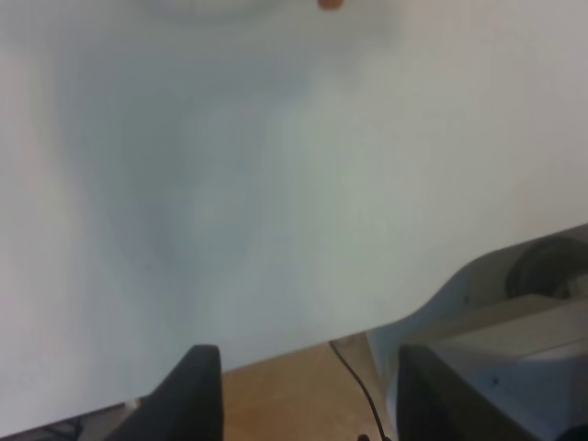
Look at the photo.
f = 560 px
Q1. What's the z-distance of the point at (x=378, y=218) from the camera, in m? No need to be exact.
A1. 0.30 m

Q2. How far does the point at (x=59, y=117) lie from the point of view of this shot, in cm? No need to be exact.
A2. 29 cm

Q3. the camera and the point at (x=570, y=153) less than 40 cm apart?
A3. Yes

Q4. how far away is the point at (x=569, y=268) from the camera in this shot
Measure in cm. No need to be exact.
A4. 54 cm

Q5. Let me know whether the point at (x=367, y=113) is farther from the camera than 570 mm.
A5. No

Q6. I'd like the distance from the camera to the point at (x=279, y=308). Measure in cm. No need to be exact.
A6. 32 cm

